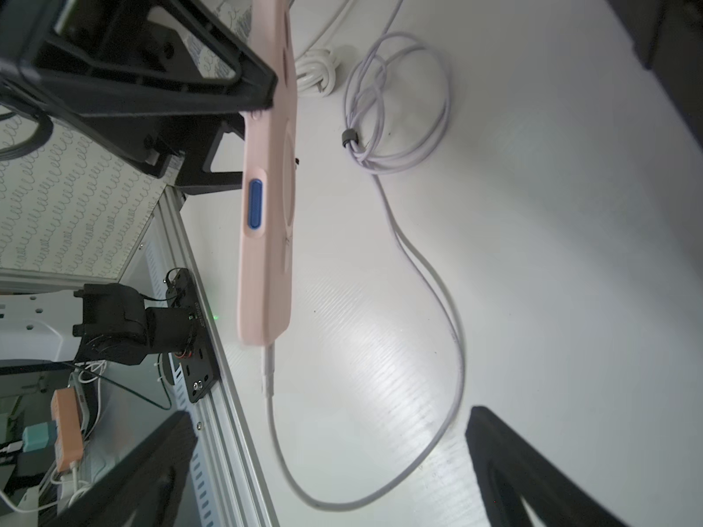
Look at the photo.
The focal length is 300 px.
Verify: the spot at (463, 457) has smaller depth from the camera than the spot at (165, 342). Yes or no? yes
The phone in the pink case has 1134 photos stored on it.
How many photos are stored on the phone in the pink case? 1134 photos
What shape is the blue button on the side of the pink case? It is a narrow, elongated rectangle with rounded corners.
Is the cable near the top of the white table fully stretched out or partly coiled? It is partly coiled, with loops held together by a small dark tie.
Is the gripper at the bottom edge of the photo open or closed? It is open.
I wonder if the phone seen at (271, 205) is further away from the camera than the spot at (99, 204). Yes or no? no
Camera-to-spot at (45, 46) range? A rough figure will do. 96 mm
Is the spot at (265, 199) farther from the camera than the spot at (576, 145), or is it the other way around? the spot at (576, 145)
